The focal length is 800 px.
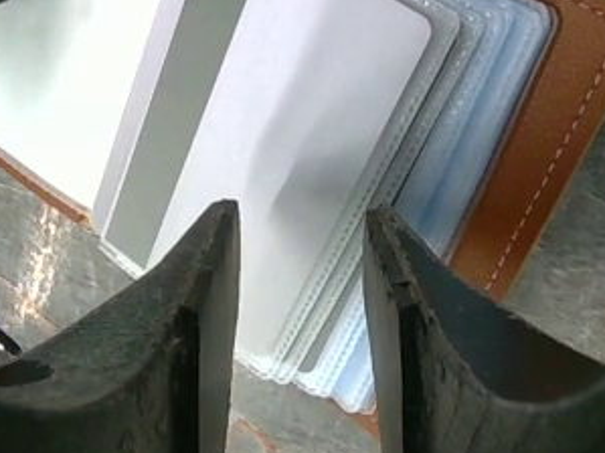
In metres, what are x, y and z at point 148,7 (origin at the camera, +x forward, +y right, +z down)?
(0.171, -0.034, -0.048)

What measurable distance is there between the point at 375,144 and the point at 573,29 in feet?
0.13

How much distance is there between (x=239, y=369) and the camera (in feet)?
0.68

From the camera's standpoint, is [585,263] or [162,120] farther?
[162,120]

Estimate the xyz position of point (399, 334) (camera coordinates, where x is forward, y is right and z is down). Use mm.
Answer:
(95, 11, 12)

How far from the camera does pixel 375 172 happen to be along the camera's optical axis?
0.494 feet

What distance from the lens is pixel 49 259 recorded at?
0.23 meters

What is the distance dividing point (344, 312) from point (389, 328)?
0.06m

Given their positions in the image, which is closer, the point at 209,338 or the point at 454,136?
the point at 209,338

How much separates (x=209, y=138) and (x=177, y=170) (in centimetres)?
1.3

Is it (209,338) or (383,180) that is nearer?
(209,338)

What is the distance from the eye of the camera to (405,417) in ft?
0.31

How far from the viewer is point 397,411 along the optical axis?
10.0 cm

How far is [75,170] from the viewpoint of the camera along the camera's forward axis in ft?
0.66

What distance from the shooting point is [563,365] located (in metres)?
0.08

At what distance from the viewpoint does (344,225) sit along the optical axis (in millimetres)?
158

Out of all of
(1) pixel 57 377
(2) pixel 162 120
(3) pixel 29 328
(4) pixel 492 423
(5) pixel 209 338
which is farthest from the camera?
(3) pixel 29 328

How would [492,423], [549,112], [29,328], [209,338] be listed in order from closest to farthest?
[492,423], [209,338], [549,112], [29,328]

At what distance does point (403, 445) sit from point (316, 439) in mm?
108

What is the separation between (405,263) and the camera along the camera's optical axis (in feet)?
0.37

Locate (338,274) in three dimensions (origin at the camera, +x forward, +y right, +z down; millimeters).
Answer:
(163, 7, 9)

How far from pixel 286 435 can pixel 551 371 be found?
0.14 meters

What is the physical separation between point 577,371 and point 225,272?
0.208 ft
